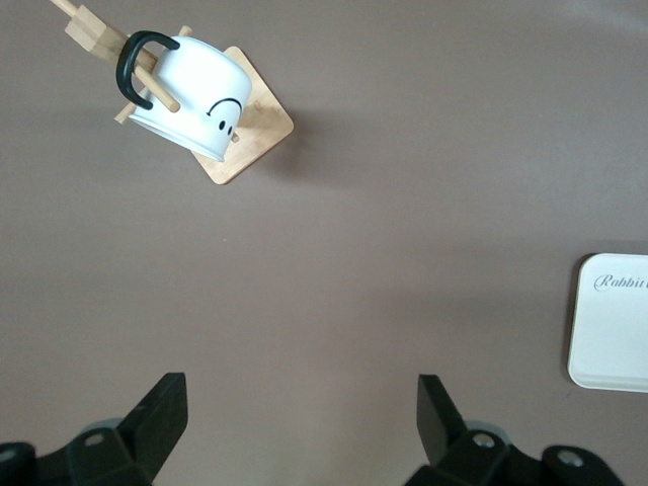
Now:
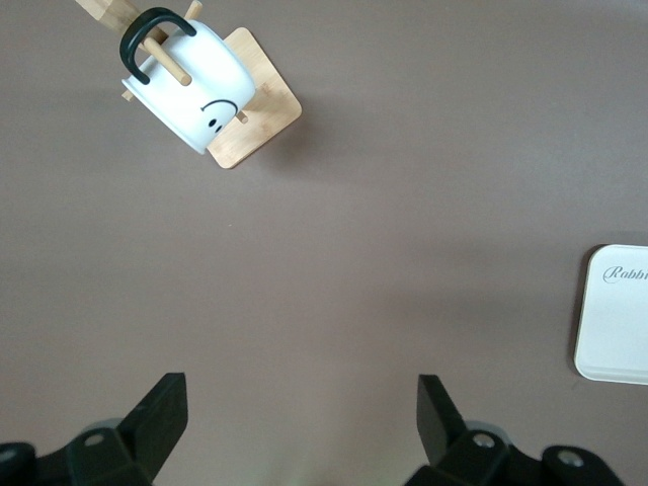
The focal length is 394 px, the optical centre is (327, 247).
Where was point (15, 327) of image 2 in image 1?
[12, 344]
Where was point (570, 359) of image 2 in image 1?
[564, 367]
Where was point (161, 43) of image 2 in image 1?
[152, 69]
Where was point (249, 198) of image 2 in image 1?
[243, 213]
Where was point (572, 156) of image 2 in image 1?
[560, 167]
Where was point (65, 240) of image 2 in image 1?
[61, 257]
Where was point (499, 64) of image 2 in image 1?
[487, 78]
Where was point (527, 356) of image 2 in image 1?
[521, 365]
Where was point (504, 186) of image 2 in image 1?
[495, 197]
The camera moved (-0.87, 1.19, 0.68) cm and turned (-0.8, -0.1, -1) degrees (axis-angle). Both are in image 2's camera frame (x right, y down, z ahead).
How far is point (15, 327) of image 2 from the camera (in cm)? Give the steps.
Match in image 1: (12, 344)
Lens distortion: small
Without the rotation = (12, 344) rotated by (0.8, 0.1, 1) degrees = (13, 333)
Shift in y = 333 - 327 = 6 px, too small to triangulate
Depth by eye ≈ 71.2 cm
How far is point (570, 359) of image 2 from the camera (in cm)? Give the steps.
Match in image 1: (564, 367)
Lens distortion: small
Without the rotation = (564, 367) rotated by (0.8, 0.1, 1) degrees = (562, 365)
Shift in x = 562 - 570 = -8 px, too small to triangulate
Depth by eye ≈ 63.5 cm
